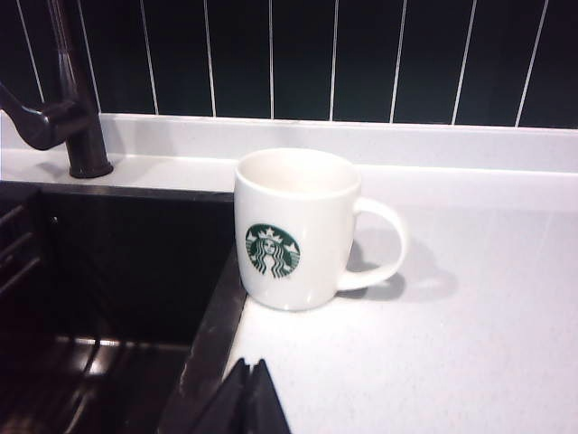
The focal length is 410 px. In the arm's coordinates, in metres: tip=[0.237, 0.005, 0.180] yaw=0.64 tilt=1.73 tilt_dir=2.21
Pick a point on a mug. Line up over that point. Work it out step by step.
Mug: pixel (298, 201)
Going straight down, the gripper lands: below the image
Error right in the image ≈ 0.009 m
Error up in the image ≈ 0.156 m
Image right, in the arm's axes = (cos(yaw), sin(yaw)) = (cos(0.64), sin(0.64)) = (0.802, 0.597)
Image up, in the arm's axes = (-sin(yaw), cos(yaw)) = (-0.597, 0.802)
Move = error right · image right + error up · image up = 0.009 · (0.802, 0.597) + 0.156 · (-0.597, 0.802) = (-0.086, 0.130) m
New position = tip + move = (0.237, 0.005) + (-0.086, 0.130) = (0.151, 0.135) m
Distance to move = √((-0.086)² + 0.130²) = 0.156 m
Lined up before moving (within 0.02 m)? 0.156 ≥ 0.02, so no
